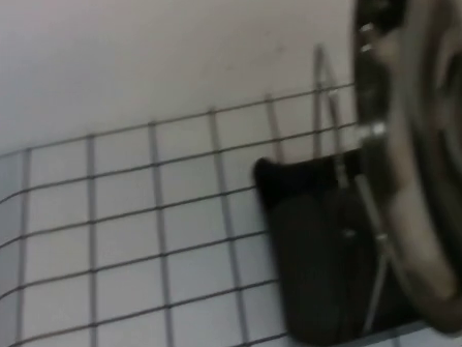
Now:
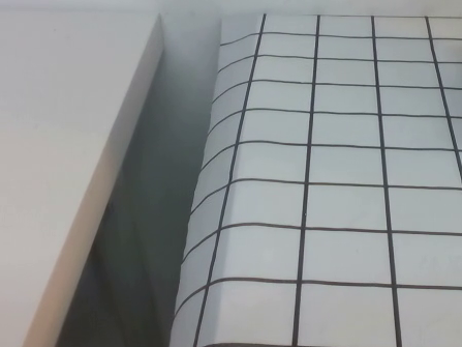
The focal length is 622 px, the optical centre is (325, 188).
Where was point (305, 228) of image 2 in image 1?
out of view
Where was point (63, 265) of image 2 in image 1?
out of view
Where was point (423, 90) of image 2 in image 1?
[210, 249]
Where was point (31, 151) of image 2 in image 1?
out of view
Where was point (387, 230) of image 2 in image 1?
out of view
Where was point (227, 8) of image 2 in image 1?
out of view
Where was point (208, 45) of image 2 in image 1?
out of view
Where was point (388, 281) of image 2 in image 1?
out of view
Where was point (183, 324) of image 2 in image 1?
out of view
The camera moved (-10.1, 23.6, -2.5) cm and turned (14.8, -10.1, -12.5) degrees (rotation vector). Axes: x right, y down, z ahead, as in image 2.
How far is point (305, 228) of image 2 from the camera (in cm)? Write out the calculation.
Match in image 1: out of view, so can't triangulate
Estimated depth ≈ 36.1 cm
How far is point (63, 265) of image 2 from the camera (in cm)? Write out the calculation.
Match in image 1: out of view, so can't triangulate
Estimated depth ≈ 33.6 cm
